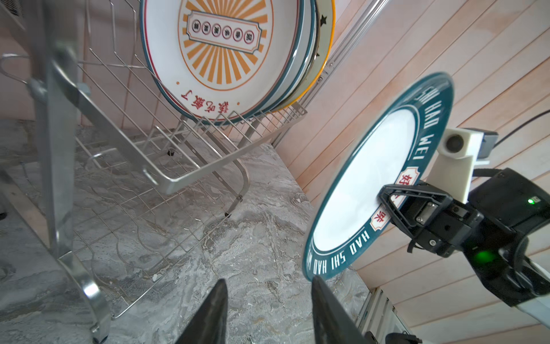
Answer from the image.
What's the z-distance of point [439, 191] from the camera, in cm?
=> 22.7
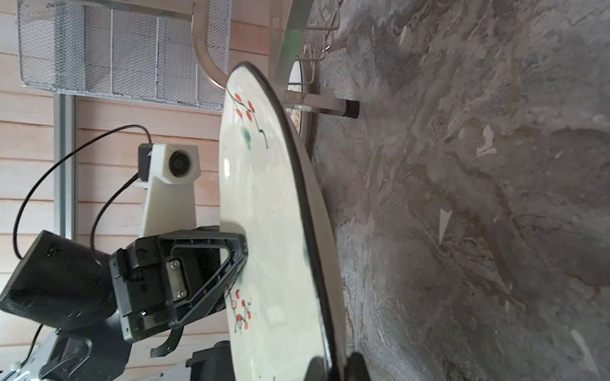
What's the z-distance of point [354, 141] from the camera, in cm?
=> 33.4
